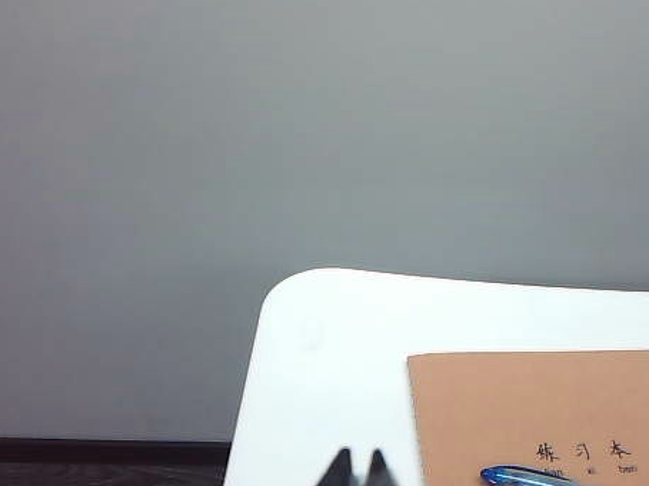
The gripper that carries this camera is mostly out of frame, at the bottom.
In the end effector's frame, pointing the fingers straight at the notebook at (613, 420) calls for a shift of 12.3 cm right and 21.9 cm down.
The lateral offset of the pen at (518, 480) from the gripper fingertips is 5.8 cm right.
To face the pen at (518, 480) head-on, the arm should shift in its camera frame down.
